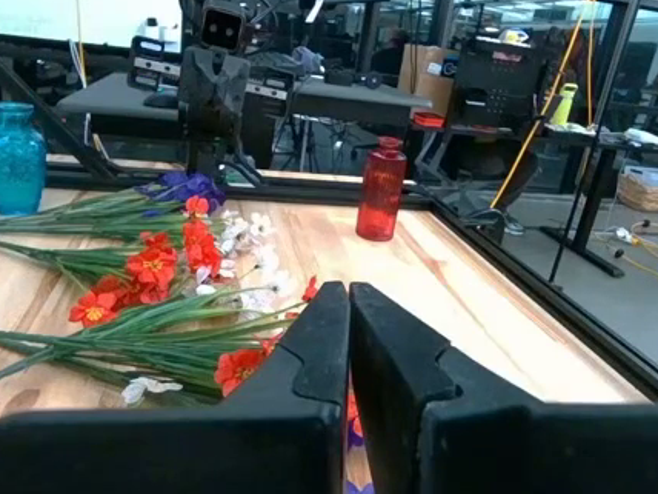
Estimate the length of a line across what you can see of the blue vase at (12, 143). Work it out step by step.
Real size ~ 13.2 cm
Edges: (12, 102), (12, 214)
Apparent size = 214 - 102 = 112 px
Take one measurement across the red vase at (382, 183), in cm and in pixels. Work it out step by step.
Real size ~ 13.5 cm
Edges: (372, 238), (391, 137)
Apparent size = sqrt((391 - 372)**2 + (238 - 137)**2) = 103 px
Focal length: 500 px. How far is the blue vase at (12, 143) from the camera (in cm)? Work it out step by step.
Depth = focal length * real size / apparent size = 500 * 13.2 / 112 = 58.9 cm
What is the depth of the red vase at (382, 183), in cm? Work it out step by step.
Depth = focal length * real size / apparent size = 500 * 13.5 / 103 = 65.5 cm
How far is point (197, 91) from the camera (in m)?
0.531
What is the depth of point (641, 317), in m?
2.471
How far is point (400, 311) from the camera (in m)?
0.087
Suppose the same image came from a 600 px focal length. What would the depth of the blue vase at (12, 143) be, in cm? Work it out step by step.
Depth = focal length * real size / apparent size = 600 * 13.2 / 112 = 70.7 cm
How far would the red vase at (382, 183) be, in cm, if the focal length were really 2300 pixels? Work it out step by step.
Depth = focal length * real size / apparent size = 2300 * 13.5 / 103 = 301.5 cm
